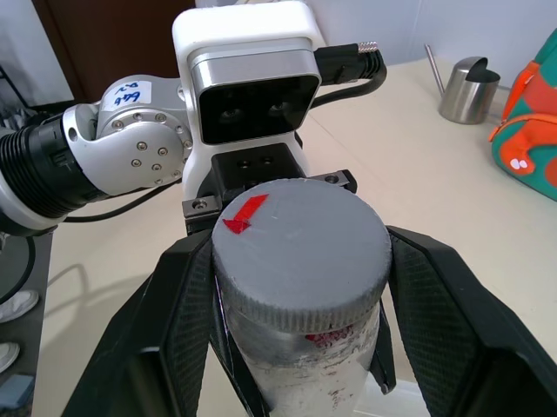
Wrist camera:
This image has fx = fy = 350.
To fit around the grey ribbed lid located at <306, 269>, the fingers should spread 5 cm.
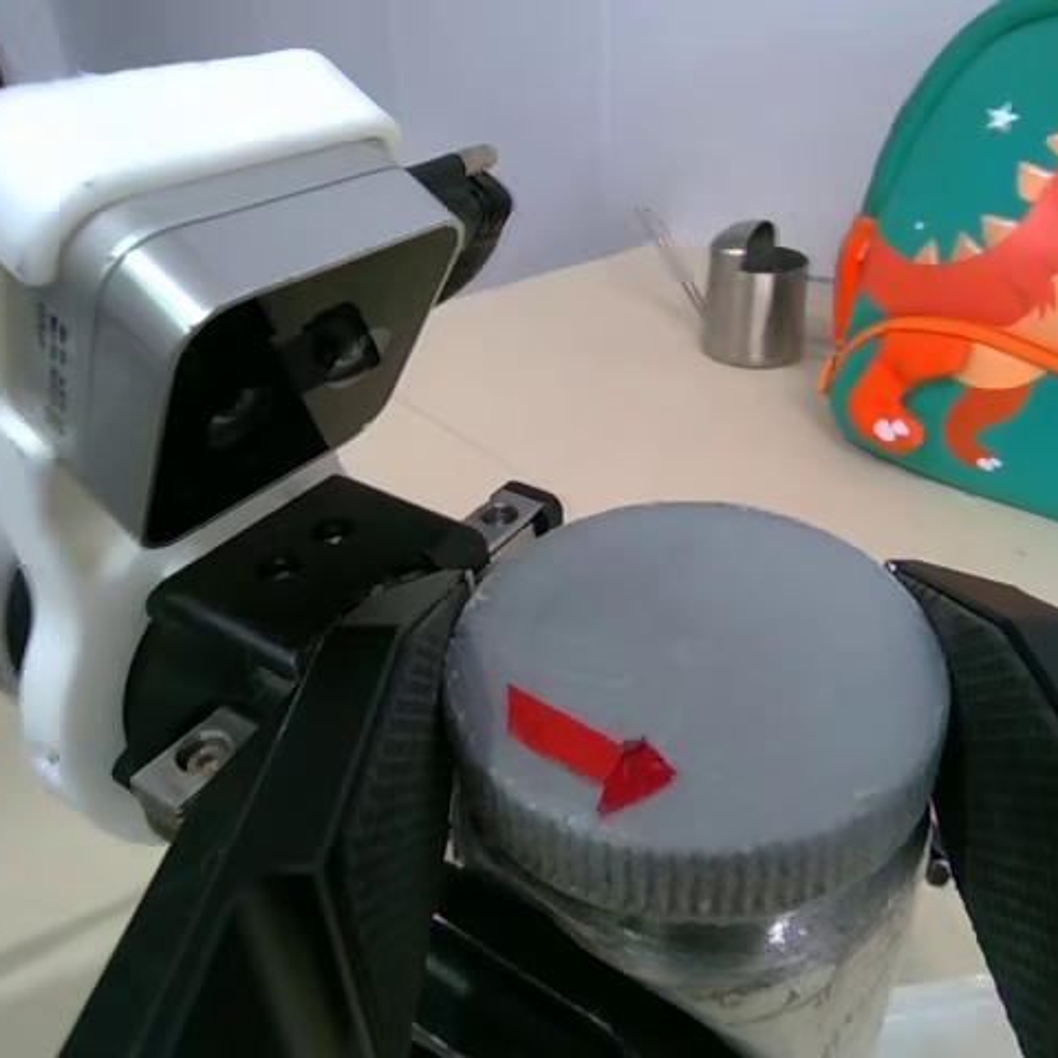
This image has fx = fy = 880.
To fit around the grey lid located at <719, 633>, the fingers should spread 5 cm.
